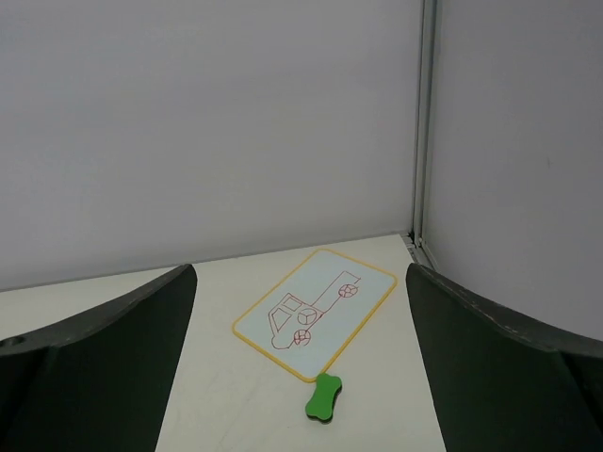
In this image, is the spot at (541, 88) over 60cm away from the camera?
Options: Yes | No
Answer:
No
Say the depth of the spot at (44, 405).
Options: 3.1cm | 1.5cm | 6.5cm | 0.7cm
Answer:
6.5cm
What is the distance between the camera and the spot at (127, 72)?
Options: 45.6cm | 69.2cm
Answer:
69.2cm
